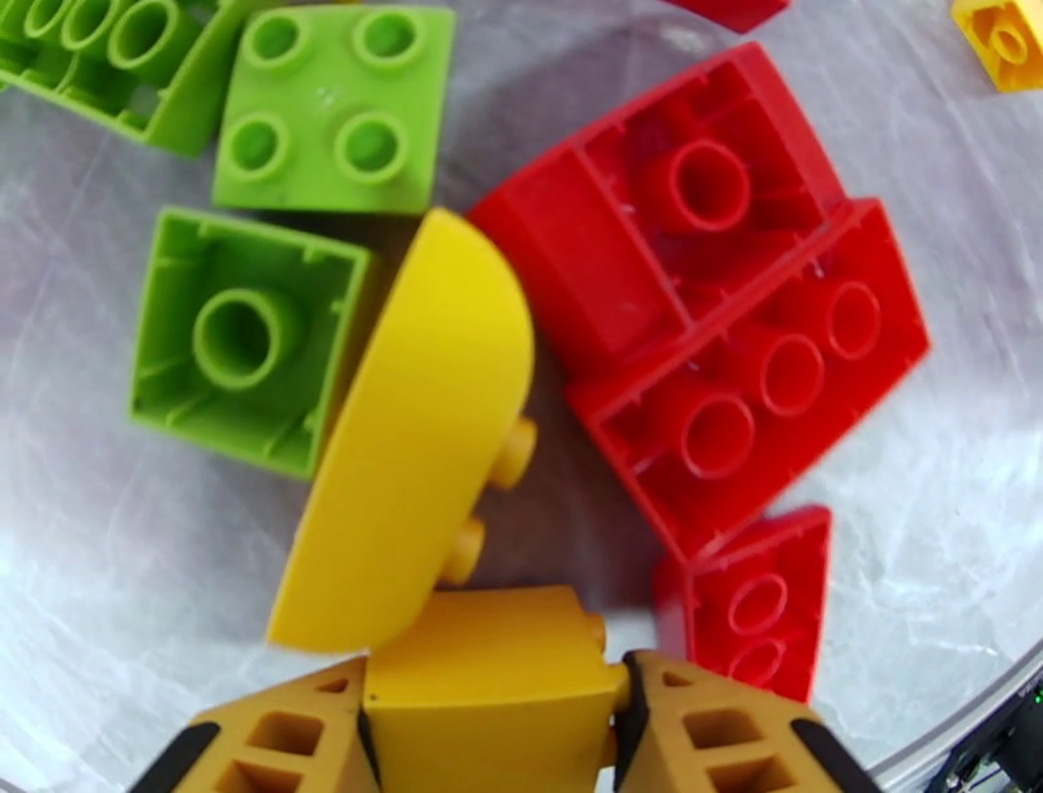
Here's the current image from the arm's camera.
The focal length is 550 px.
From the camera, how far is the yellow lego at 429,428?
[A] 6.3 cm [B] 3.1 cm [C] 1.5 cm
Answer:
[A]
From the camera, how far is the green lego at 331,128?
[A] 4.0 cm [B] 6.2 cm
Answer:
[B]
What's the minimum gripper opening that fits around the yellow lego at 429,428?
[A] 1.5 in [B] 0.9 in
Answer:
[B]
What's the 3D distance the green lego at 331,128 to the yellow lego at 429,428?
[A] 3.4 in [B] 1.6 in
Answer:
[B]
